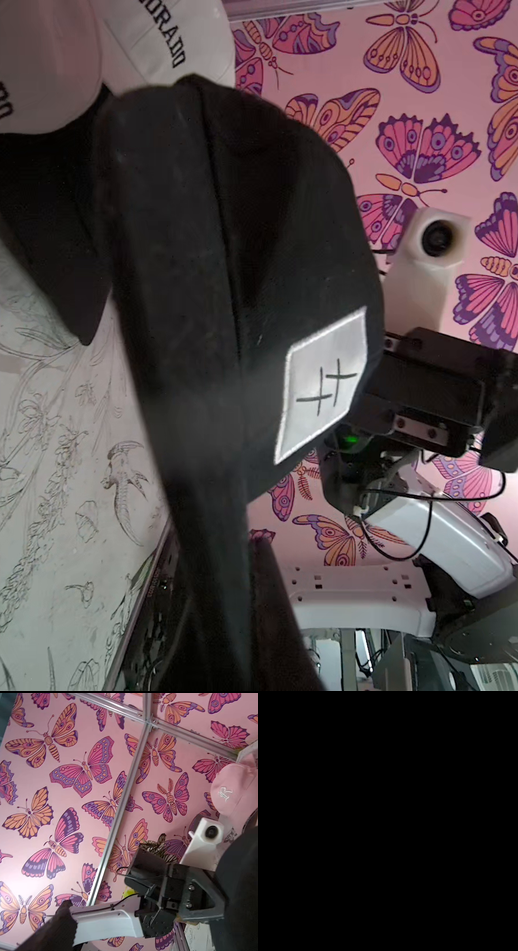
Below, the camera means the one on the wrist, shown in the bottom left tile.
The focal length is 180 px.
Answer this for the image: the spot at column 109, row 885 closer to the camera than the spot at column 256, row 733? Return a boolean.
false
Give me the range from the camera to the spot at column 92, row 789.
31.4 in
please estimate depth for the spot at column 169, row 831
30.3 in
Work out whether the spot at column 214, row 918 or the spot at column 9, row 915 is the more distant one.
the spot at column 9, row 915
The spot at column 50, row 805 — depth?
32.3 in
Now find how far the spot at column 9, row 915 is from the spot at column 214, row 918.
36.1 in
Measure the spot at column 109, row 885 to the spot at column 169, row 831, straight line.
13.2 in
